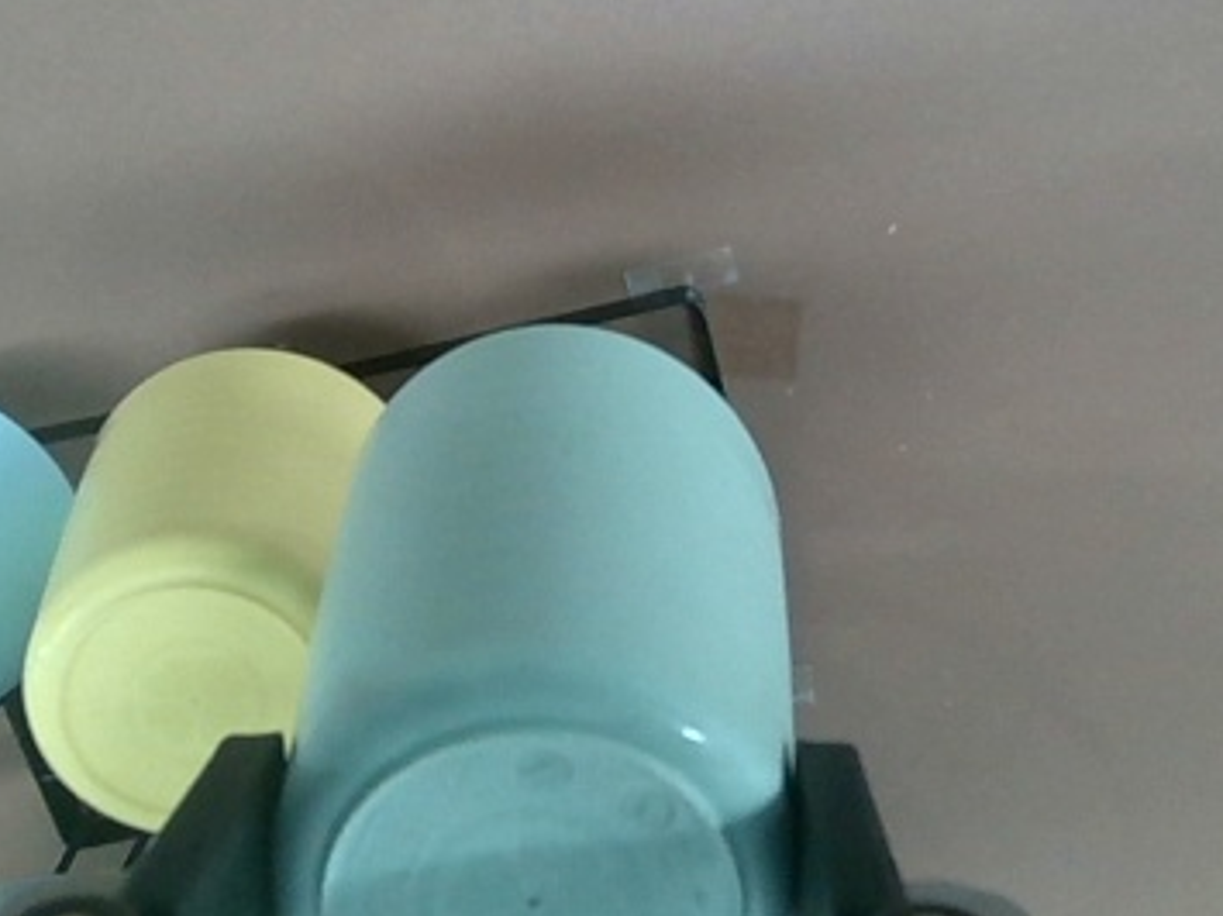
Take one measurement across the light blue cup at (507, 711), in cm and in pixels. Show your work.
Actual span ≈ 5.4 cm
Edge pixels: (304, 707), (790, 718)
Span in pixels = √((790 − 304)² + (718 − 707)²) = 486 px
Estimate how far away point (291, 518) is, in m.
0.23
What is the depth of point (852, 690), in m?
0.40
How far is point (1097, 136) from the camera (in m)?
0.35
